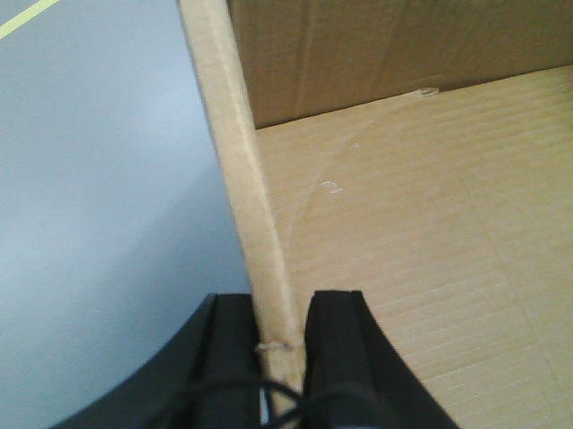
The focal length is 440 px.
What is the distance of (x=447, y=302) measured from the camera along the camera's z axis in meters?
0.282

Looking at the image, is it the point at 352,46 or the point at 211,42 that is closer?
the point at 211,42

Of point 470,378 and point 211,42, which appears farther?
point 470,378

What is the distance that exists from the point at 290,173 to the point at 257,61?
0.085 m

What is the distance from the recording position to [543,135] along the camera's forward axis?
1.088ft

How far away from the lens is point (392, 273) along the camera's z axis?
0.937 ft

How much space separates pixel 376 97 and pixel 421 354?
176 millimetres

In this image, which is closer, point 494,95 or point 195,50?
point 195,50

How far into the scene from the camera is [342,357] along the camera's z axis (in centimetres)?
8.4

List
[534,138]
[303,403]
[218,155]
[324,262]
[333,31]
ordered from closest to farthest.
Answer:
[303,403]
[218,155]
[333,31]
[324,262]
[534,138]

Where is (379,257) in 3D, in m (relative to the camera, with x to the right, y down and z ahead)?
(0.067, 0.040, 0.288)

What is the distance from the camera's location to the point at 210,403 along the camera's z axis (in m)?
0.074

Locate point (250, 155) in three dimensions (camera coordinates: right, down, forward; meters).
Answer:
(-0.006, -0.009, 0.102)

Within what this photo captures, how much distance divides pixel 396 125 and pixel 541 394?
191 mm

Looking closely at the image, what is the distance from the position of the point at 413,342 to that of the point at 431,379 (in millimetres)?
22

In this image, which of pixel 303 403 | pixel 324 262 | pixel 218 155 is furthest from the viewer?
pixel 324 262

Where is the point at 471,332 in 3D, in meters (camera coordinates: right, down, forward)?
(0.120, 0.084, 0.276)

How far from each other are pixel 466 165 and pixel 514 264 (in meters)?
0.073

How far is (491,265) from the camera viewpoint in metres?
0.293

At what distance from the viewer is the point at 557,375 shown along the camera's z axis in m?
0.266

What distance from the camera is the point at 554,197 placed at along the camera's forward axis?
12.37 inches

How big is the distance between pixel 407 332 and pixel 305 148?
0.136m

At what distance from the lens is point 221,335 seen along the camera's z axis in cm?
9.5
